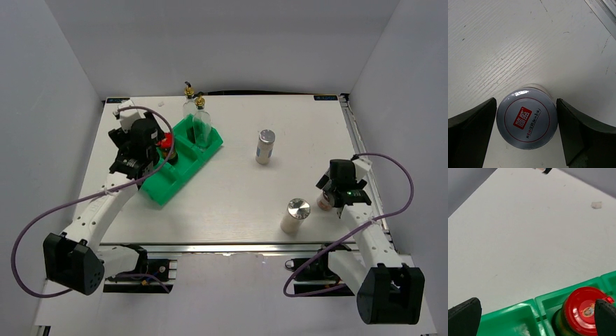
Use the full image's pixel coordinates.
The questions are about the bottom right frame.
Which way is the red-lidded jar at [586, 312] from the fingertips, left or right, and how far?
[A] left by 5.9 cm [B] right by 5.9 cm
[B]
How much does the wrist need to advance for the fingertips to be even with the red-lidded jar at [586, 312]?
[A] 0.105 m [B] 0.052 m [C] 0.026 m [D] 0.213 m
[B]
